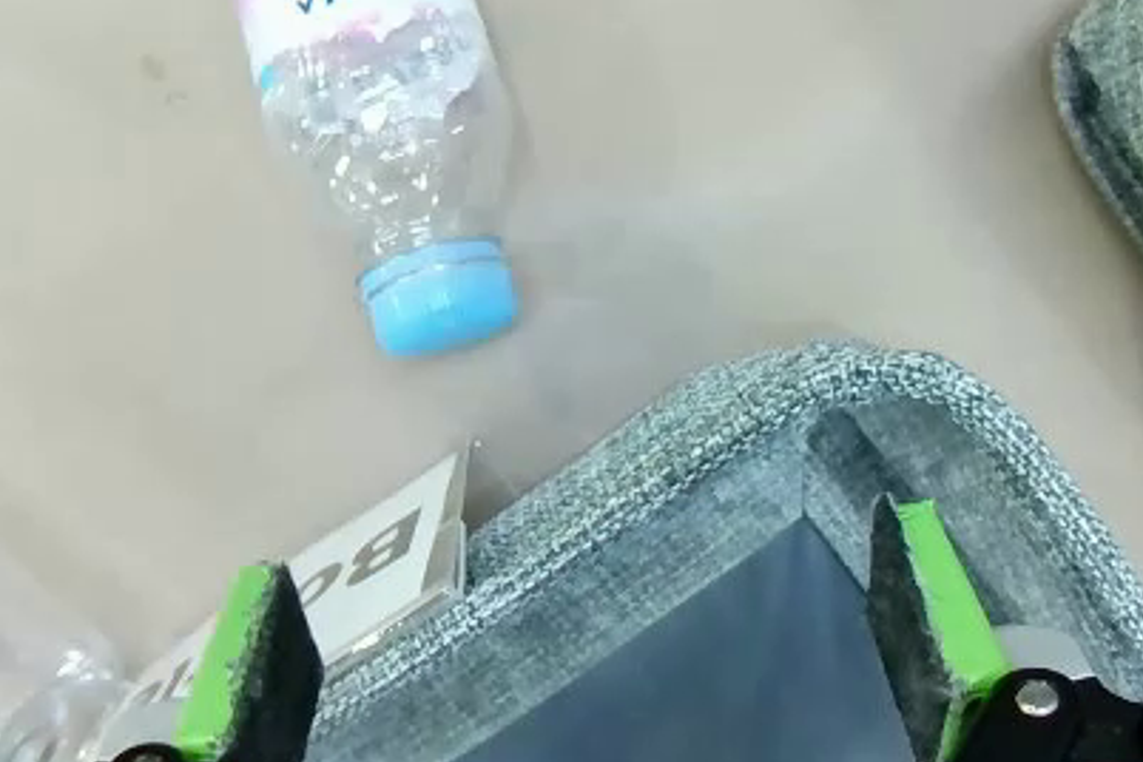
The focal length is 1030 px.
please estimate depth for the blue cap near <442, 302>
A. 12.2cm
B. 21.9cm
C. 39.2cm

B

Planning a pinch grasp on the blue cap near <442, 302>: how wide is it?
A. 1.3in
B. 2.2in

A

